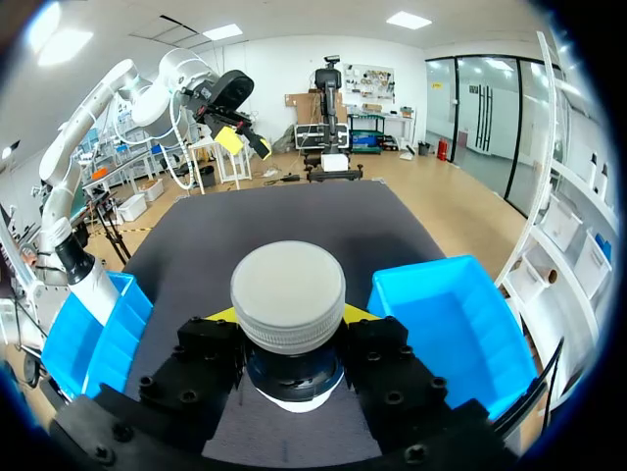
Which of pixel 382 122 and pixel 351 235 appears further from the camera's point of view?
pixel 382 122

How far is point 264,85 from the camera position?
3.21m

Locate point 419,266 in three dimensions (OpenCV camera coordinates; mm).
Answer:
(149, 46, 229)

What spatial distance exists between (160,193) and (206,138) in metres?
1.34

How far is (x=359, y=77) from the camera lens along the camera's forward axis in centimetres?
318.7

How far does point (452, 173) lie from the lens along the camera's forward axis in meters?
2.73

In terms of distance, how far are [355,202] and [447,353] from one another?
0.41 meters

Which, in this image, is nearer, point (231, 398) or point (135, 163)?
point (231, 398)

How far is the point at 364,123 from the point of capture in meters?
3.56

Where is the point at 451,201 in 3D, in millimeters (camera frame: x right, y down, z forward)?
(1799, -339, 2018)

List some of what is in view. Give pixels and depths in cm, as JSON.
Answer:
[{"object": "cap", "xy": [287, 294], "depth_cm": 6.2}]

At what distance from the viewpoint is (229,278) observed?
1.083 ft

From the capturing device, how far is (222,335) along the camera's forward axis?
0.07 meters

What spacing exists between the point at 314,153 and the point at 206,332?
3.54 meters

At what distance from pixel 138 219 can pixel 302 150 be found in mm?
2841

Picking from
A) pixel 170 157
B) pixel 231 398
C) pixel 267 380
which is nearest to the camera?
pixel 267 380

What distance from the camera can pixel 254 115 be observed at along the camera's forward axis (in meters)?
3.46

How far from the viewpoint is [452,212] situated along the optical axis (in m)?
1.84
